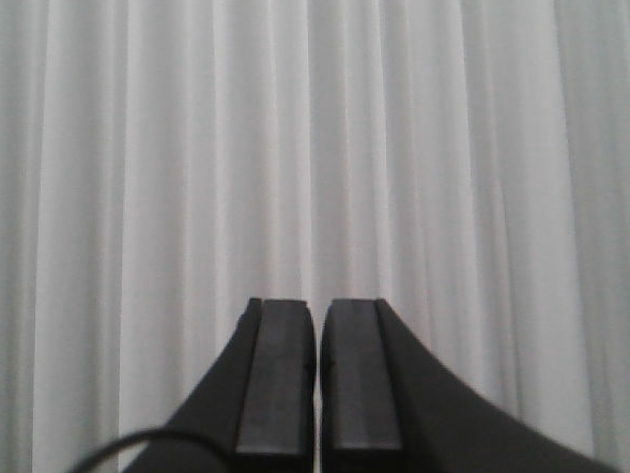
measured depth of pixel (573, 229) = 80 cm.
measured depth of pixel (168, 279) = 83 cm.
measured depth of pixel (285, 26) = 82 cm.
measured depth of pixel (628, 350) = 82 cm.
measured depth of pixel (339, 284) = 81 cm.
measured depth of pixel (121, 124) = 84 cm.
